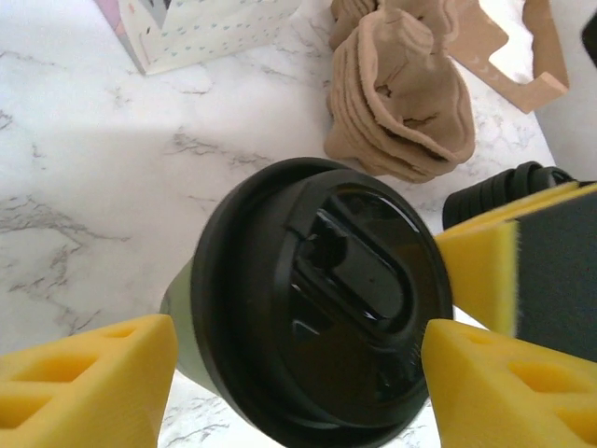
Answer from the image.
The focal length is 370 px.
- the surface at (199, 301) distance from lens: 4 inches
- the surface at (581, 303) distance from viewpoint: 4 inches
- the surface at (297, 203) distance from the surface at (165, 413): 6 inches
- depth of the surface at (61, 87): 7 inches
